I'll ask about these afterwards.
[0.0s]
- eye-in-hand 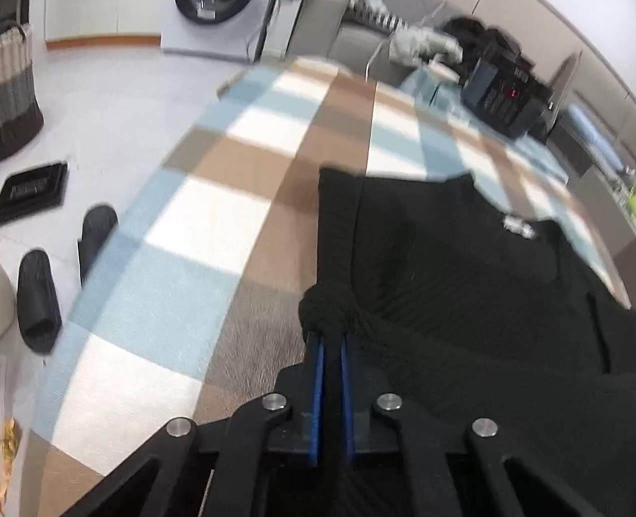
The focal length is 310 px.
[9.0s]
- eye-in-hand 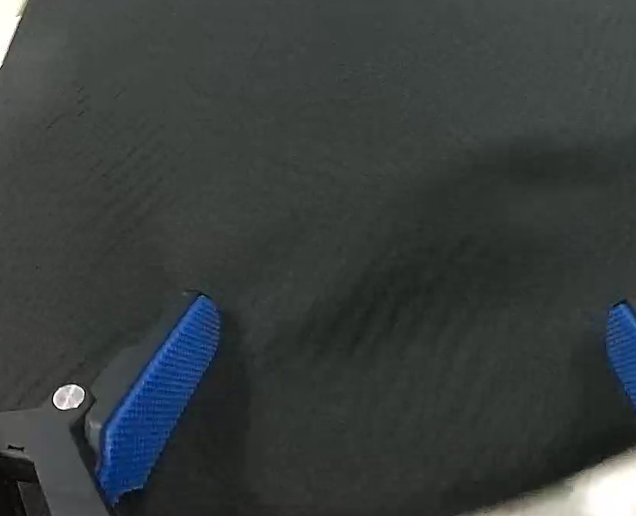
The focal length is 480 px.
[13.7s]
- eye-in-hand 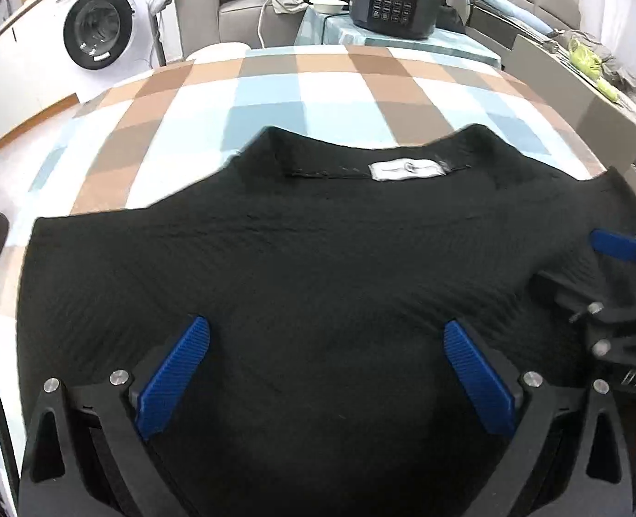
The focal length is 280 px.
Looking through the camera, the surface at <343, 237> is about 6 inches away.
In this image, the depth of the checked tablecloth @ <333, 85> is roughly 10 inches.
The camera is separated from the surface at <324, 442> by 4 inches.
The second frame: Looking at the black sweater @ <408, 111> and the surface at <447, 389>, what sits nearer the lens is the surface at <447, 389>.
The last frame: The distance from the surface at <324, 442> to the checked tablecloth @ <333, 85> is 12 inches.
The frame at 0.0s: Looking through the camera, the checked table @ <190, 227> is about 7 inches away.
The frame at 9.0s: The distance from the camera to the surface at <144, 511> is 4 inches.
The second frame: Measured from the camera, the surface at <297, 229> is 5 inches away.
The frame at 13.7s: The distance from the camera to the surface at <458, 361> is 4 inches.
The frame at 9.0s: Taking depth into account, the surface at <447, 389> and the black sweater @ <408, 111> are 3 inches apart.
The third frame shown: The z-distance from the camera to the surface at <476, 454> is 4 inches.
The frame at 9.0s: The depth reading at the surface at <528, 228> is 5 inches.
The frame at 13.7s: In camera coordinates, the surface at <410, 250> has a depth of 6 inches.
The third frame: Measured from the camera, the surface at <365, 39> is 24 inches away.
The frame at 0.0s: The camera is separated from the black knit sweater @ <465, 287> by 8 inches.
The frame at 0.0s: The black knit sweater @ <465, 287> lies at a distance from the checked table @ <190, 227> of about 8 inches.
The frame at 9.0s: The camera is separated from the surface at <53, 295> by 5 inches.
